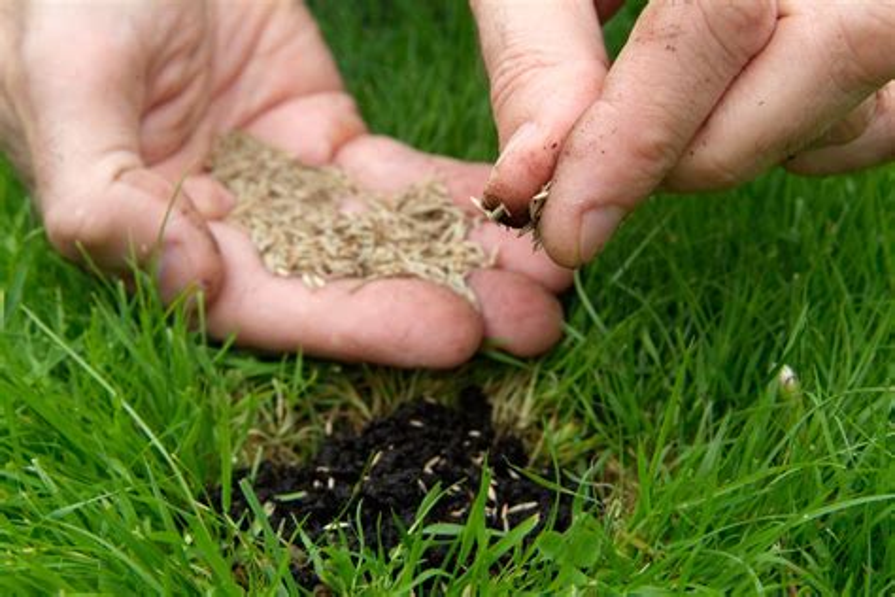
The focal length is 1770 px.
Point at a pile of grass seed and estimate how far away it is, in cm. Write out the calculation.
Pixel: (342, 221)
Endpoints: (212, 174), (488, 265)
Size in pixels = sqrt((488 - 212)^2 + (265 - 174)^2) = 291 px
True size ≈ 6.0 cm
Depth = focal length * true size / size in pixels = 1770 * 6.0 / 291 = 36.5 cm
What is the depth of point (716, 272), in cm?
34.2
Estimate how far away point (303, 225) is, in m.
0.365
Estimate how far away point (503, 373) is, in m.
0.342
